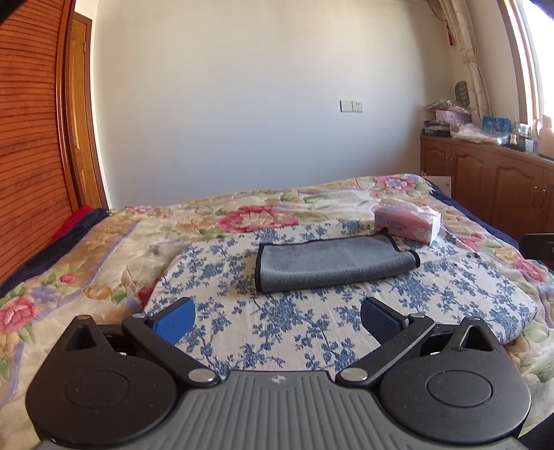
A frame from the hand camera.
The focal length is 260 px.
Looking at the spot at pixel (306, 126) and the grey towel at (332, 265), what sits nearer the lens is the grey towel at (332, 265).
The vector from the floral quilt at (104, 249) to the grey towel at (332, 265) has a length of 630mm.
The camera sees the pink tissue box at (407, 225) at a depth of 558mm.
Of the spot at pixel (248, 26) and the floral quilt at (104, 249), the one sitting further away is the spot at pixel (248, 26).
In camera coordinates, the spot at pixel (83, 171) has a depth of 1409mm.
The actual distance between the spot at pixel (83, 171) and the blue-flowered white cloth at (294, 322) is close to 1881mm.
